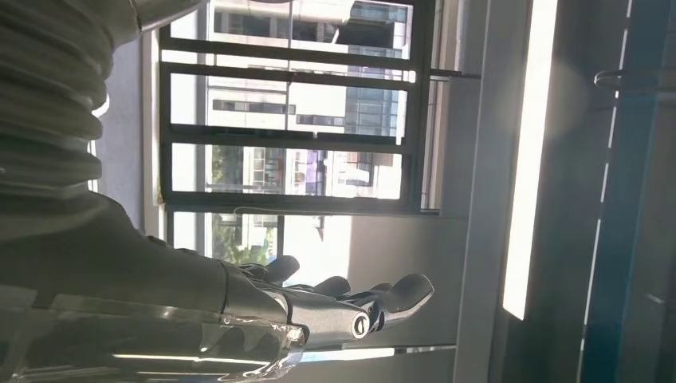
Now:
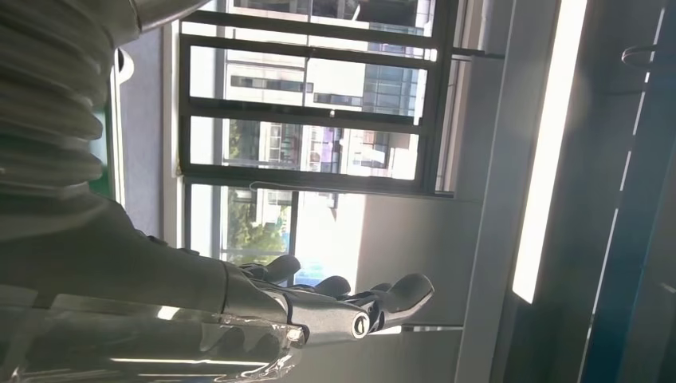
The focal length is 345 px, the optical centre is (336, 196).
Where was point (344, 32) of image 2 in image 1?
[324, 56]
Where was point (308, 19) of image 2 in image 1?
[289, 44]
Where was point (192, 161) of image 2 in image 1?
[174, 188]
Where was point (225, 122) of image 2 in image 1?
[207, 147]
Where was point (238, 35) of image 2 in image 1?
[219, 62]
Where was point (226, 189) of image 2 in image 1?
[210, 214]
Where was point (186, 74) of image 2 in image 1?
[167, 101]
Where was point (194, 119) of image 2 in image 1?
[175, 145]
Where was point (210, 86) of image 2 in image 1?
[192, 111]
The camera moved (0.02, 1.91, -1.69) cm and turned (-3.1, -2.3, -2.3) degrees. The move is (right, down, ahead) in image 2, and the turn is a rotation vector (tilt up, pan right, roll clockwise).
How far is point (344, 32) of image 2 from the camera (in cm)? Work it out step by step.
In image 1: (324, 56)
Lens distortion: small
With the camera's turn undone = (324, 56) rotated by (3.1, 2.3, 2.3) degrees = (344, 34)
Shift in y = 34 − 32 = 2 px, too small to triangulate
Depth by eye ≈ 270.8 cm
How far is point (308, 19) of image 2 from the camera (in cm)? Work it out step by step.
In image 1: (289, 44)
Lens distortion: small
With the camera's turn undone = (289, 44) rotated by (3.1, 2.3, 2.3) degrees = (309, 20)
Shift in x = 309 − 308 = 1 px, too small to triangulate
Depth by eye ≈ 271.0 cm
